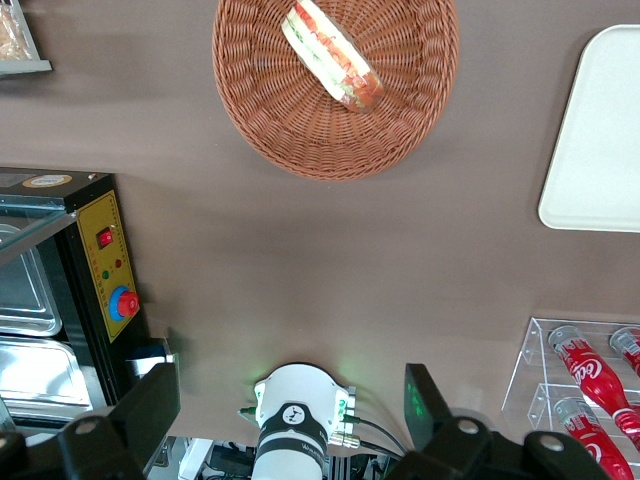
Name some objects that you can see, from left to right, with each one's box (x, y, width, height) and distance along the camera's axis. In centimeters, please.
1. black and yellow machine: [0, 168, 150, 260]; 56.8 cm
2. round wicker basket: [213, 0, 245, 181]; 53.3 cm
3. wrapped sandwich: [282, 0, 102, 113]; 41.3 cm
4. clear plastic container: [502, 318, 138, 161]; 71.9 cm
5. white rectangular tray: [539, 25, 101, 207]; 54.9 cm
6. red soda bottle: [548, 326, 92, 125]; 55.1 cm
7. red soda bottle: [554, 398, 80, 82]; 57.3 cm

